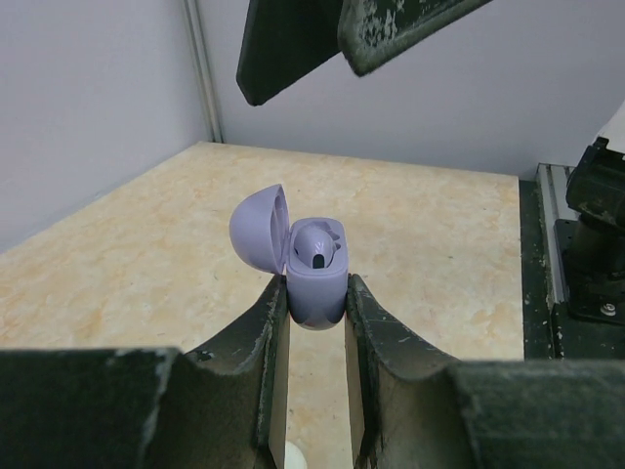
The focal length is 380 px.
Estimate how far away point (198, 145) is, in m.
0.902
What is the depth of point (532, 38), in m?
0.610
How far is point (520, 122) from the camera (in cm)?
68.3
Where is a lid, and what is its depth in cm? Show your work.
Pixel: (259, 222)
Endpoints: (259, 191), (259, 269)
Span in the image = 269 - 191 = 78 px
True span ≈ 2.6 cm
Depth = focal length * true span / span in the image = 380 * 2.6 / 78 = 12.7 cm
